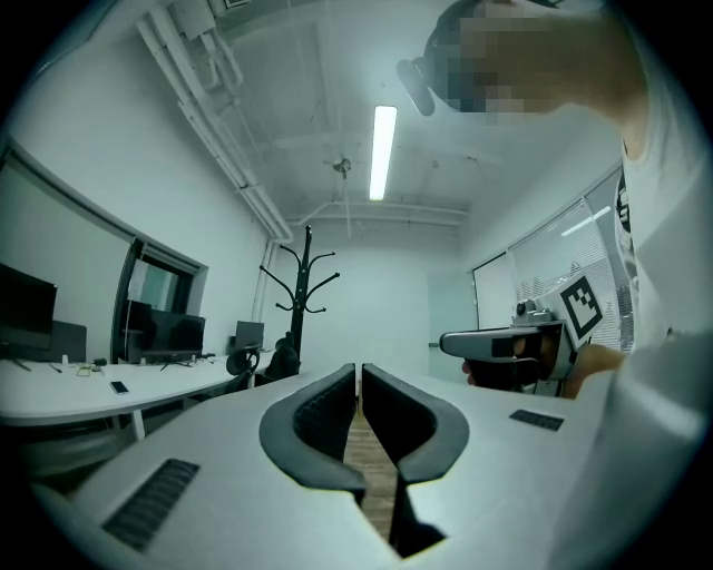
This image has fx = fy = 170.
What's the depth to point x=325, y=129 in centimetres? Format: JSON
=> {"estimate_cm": 173}
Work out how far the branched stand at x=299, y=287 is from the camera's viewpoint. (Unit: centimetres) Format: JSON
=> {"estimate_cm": 77}
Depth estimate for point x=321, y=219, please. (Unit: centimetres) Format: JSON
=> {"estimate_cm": 341}
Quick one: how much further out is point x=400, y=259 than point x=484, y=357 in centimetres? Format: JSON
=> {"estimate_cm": 304}
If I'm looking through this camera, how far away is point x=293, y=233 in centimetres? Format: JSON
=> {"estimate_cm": 329}
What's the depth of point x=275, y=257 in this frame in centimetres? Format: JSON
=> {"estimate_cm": 312}
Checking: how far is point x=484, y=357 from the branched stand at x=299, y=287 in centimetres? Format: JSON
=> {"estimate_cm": 75}
